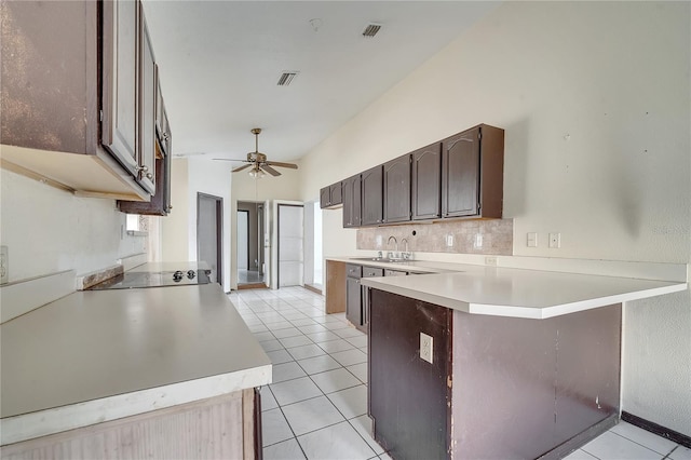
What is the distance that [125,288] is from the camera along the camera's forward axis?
5.51 feet

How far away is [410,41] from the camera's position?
314 centimetres

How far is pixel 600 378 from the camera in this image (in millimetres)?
1850

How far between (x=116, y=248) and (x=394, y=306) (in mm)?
2308

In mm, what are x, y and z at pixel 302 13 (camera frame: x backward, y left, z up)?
(-2592, 362, 1839)

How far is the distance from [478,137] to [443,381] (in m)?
2.07

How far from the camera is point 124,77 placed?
962 mm

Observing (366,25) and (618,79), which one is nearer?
(618,79)

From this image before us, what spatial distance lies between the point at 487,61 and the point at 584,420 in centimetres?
293

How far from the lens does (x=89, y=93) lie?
77cm

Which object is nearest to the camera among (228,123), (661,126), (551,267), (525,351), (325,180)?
(525,351)

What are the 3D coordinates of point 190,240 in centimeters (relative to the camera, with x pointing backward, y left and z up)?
(-583, 296, -20)

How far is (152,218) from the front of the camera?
179 inches

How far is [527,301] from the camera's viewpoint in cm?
121

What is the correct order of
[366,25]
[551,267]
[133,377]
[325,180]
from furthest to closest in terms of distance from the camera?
1. [325,180]
2. [366,25]
3. [551,267]
4. [133,377]

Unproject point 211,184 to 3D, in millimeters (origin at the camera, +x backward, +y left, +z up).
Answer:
(-6438, 2837, 968)

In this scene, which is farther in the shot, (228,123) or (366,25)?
(228,123)

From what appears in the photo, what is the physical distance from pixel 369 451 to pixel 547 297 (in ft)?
4.11

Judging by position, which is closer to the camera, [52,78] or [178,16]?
[52,78]

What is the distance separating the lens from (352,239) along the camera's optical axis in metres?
5.35

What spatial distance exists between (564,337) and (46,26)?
94.0 inches

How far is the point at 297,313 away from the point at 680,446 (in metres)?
4.05

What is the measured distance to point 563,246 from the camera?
228 cm
